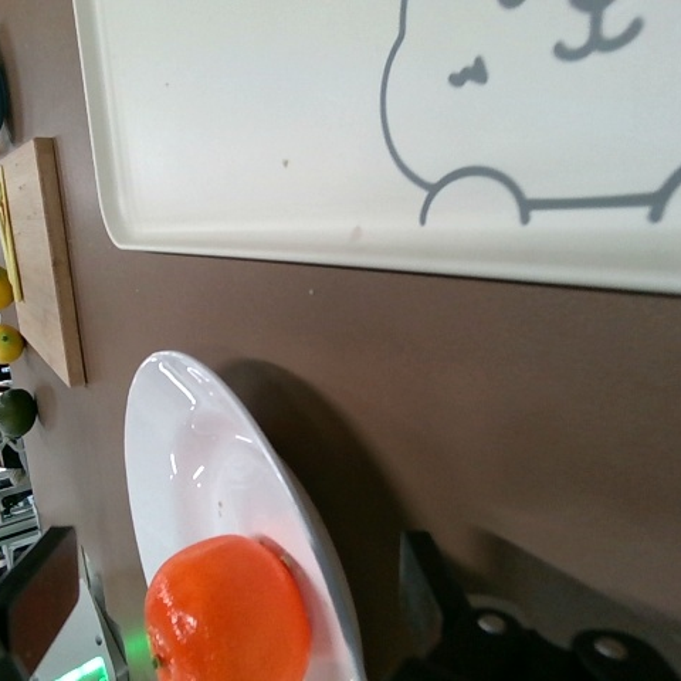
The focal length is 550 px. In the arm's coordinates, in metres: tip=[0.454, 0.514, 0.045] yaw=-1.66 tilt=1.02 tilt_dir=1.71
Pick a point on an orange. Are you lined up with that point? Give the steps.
Orange: at (224, 609)
Going straight down, the gripper lands at: (363, 494)
Gap right in the image ≈ -0.027 m
Gap up in the image ≈ -0.049 m
Image right, in the arm's axes = (cos(yaw), sin(yaw)) = (cos(-1.66), sin(-1.66)) = (-0.089, -0.996)
Image up, in the arm's axes = (-sin(yaw), cos(yaw)) = (0.996, -0.089)
Move = gap right * image right + gap up * image up = -0.027 * (-0.089, -0.996) + (-0.049) * (0.996, -0.089) = (-0.046, 0.031) m
Target = tip + move = (0.454, 0.514) + (-0.046, 0.031) = (0.408, 0.545) m
Distance to move = sqrt((-0.046)^2 + 0.031^2) = 0.055 m
Lined up (within 0.02 m)? 0.055 >= 0.02, so no
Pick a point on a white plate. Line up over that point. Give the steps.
White plate: at (206, 474)
Going straight down, the gripper lands at: (363, 494)
Gap right in the image ≈ -0.107 m
Gap up in the image ≈ -0.043 m (measured in the arm's xy plane; from this camera angle, the point appears above the landing spot)
Image right, in the arm's axes = (cos(yaw), sin(yaw)) = (cos(-1.66), sin(-1.66)) = (-0.089, -0.996)
Image up, in the arm's axes = (-sin(yaw), cos(yaw)) = (0.996, -0.089)
Move = gap right * image right + gap up * image up = -0.107 * (-0.089, -0.996) + (-0.043) * (0.996, -0.089) = (-0.033, 0.110) m
Target = tip + move = (0.454, 0.514) + (-0.033, 0.110) = (0.421, 0.624) m
Distance to move = sqrt((-0.033)^2 + 0.110^2) = 0.115 m
Lined up before moving (within 0.02 m)? 0.115 >= 0.02, so no
